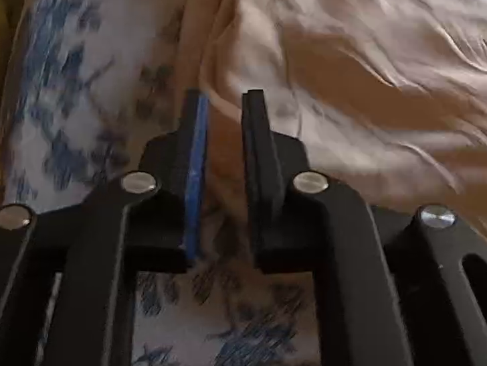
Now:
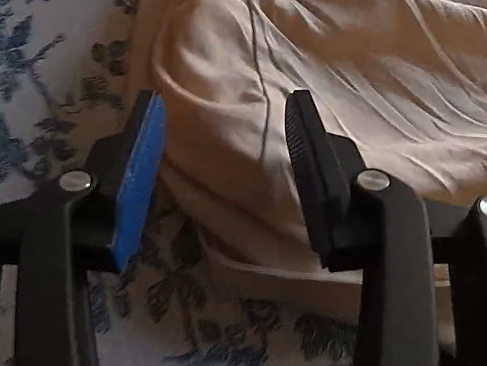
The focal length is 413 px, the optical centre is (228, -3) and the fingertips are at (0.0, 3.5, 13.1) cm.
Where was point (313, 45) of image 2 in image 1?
[336, 68]
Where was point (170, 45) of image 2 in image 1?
[214, 70]
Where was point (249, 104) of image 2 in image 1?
[283, 120]
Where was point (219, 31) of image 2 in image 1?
[256, 57]
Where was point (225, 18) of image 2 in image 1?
[261, 46]
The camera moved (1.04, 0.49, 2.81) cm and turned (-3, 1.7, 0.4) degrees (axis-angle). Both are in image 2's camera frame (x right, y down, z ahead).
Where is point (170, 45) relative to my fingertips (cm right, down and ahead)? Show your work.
Match in image 1: (214, 70)
Lens distortion: small
Without the rotation = (214, 70) rotated by (3, -1.7, -0.4) degrees = (202, 48)
Shift in x = 202 - 170 = 32 px
Pixels from centre = 202 - 228 = -26 px
Depth = (focal length × move right - pixels from centre × move ahead) / shift = (413 × 1.04 - (-26) × 2.81) / 32 = (429.52 - (-73.06)) / 32 = 502.58 / 32 = 15.7 cm
Right of the camera = (x - centre x) × depth / focal length = (170 - 228) × 15.7 / 413 = -2.2 cm
Down from the camera = (y - centre y) × depth / focal length = (45 - (-3)) × 15.7 / 413 = 1.8 cm
From the fingertips = (right, down, depth) - fingertips = (-2.2, 1.8, 15.7) - (0.0, 3.5, 13.1) = (-2.2, -1.7, 2.6) cm
Is that point where the fingertips would close? no
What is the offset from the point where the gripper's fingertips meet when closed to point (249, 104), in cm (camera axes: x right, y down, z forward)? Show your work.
Match in image 1: (283, 120)
Lens distortion: small
Without the rotation = (283, 120) rotated by (3, -1.7, -0.4) degrees = (271, 96)
Shift in x = 271 - 249 = 22 px
Pixels from centre = 271 - 228 = 43 px
Depth = (focal length × move right - pixels from centre × move ahead) / shift = (413 × 1.04 - 43 × 2.81) / 22 = (429.52 - 120.83) / 22 = 308.69 / 22 = 14.0 cm
Right of the camera = (x - centre x) × depth / focal length = (249 - 228) × 14.0 / 413 = 0.7 cm
Down from the camera = (y - centre y) × depth / focal length = (104 - (-3)) × 14.0 / 413 = 3.6 cm
From the fingertips = (right, down, depth) - fingertips = (0.7, 3.6, 14.0) - (0.0, 3.5, 13.1) = (0.7, 0.1, 0.9) cm
Is that point where the fingertips would close? maybe
